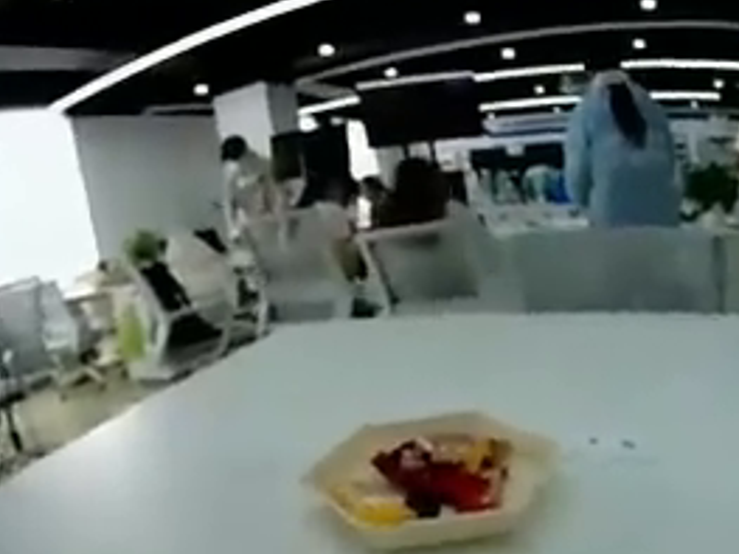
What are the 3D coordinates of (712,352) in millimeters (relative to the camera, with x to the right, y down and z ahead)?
(509, 82, 777)

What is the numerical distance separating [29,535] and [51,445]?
2.752 meters

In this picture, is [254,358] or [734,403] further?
[254,358]

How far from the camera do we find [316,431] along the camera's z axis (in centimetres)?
67.4

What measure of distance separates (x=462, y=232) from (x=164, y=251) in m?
2.501

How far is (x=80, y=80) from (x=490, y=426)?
583.8cm

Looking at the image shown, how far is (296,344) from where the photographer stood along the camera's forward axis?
1150mm

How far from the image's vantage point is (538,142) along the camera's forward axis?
20.322ft

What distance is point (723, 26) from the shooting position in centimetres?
492.3

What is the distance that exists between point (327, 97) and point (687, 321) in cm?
620.1

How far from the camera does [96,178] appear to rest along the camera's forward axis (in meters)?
5.638

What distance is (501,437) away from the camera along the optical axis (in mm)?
533

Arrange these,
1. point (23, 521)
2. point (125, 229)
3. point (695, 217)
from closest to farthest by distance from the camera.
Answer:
point (23, 521)
point (695, 217)
point (125, 229)

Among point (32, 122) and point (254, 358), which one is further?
point (32, 122)

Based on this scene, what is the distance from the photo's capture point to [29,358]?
2.591 metres

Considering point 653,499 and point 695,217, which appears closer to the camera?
point 653,499

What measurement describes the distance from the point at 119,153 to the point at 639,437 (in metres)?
6.308

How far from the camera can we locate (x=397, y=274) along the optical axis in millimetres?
2133

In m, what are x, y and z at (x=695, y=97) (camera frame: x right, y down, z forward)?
(3.715, -2.305, 5.983)

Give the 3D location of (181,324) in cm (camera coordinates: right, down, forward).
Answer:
(-82.6, 19.2, 253.5)

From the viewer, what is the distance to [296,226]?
2.467 meters

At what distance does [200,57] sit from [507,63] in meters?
3.286

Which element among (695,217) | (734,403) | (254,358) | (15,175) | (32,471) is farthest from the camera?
(15,175)
